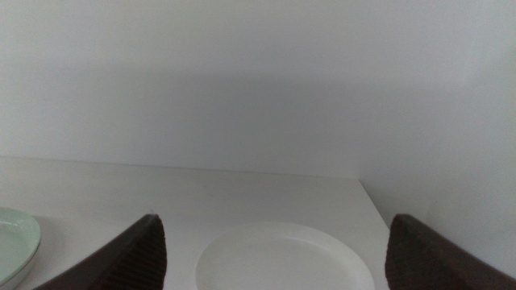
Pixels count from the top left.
<question>For the fingertips to meet the white bowl @ (284, 259), what sideways, vertical and forward/back shift is required in centimetres?</question>
<answer>right 2 cm / down 21 cm / forward 26 cm</answer>
